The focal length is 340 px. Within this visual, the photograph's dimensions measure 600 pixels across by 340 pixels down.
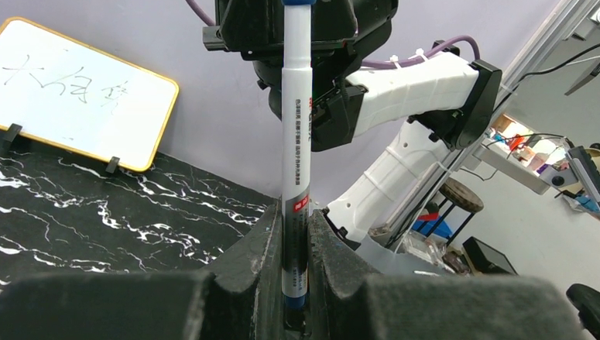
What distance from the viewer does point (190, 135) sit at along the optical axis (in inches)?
29.42

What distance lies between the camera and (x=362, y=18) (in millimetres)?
258

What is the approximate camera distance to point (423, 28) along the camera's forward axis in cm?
66.0

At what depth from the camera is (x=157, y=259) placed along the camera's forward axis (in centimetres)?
48.5

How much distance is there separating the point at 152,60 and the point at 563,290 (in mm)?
2618

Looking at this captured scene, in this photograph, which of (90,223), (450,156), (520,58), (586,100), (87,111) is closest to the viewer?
(90,223)

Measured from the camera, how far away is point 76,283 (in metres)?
0.033

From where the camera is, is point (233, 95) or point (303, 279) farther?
point (233, 95)

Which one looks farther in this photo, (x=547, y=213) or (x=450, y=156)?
(x=547, y=213)

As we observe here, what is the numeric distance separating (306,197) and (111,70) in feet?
2.139

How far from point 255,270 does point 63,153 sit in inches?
24.93

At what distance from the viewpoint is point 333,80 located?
11.30 inches

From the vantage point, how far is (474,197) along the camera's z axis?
6.658 feet

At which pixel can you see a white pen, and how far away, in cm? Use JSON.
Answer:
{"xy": [296, 126], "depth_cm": 11.4}

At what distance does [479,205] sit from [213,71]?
5.880 ft

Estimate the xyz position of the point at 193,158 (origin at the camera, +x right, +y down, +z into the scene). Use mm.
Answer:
(-246, -27, 772)

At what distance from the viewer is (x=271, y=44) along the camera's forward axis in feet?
0.538

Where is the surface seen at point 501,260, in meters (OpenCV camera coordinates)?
(1.432, 0.644, 2.347)
